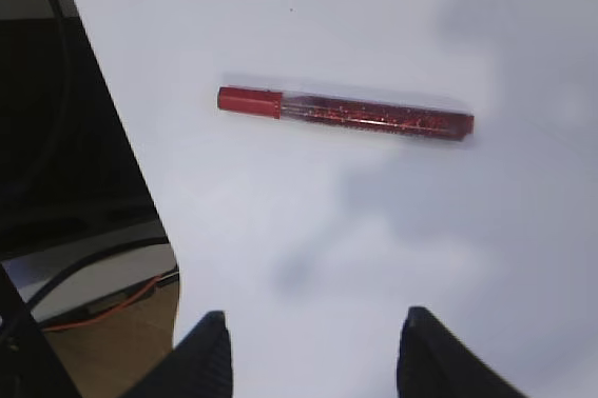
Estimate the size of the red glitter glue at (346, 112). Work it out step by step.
True size ≈ 13.0 cm
Endpoints: (217, 97), (472, 128)
Size in pixels = √((472 − 217)² + (128 − 97)²) = 257 px
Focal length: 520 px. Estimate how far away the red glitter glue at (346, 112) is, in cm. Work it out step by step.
Depth = focal length × true size ÷ size in pixels = 520 × 13.0 ÷ 257 = 26.3 cm
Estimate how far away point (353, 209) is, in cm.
28.0
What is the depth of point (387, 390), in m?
0.29
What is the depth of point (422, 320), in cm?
11.0
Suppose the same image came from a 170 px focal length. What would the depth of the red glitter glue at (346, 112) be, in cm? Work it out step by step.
Depth = focal length × true size ÷ size in pixels = 170 × 13.0 ÷ 257 = 8.6 cm
